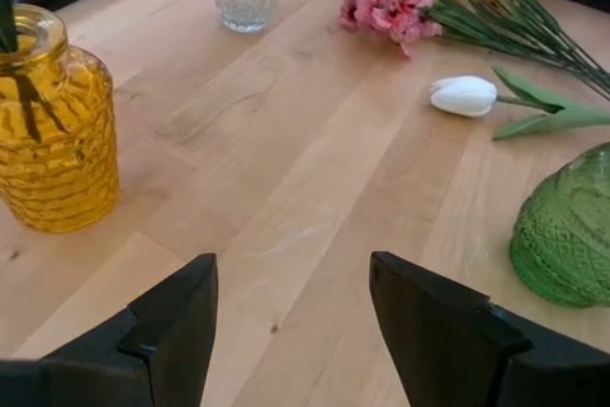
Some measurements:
[request] If you cut out the yellow vase at pixel (x=23, y=103) and the green vase at pixel (x=584, y=239) and pasted them in a row keeping their left-to-right order, which would be leftmost, the green vase at pixel (x=584, y=239) or the yellow vase at pixel (x=23, y=103)?
[reply] The yellow vase.
[request] A curtain is raised over the photo from its bottom edge. Which of the green vase at pixel (x=584, y=239) or the yellow vase at pixel (x=23, y=103) gets covered first?
[reply] The green vase.
[request] From the viewpoint of someone facing the lens, which side is the yellow vase at pixel (x=23, y=103) on when compared to the green vase at pixel (x=584, y=239), right or left?
[reply] Right.
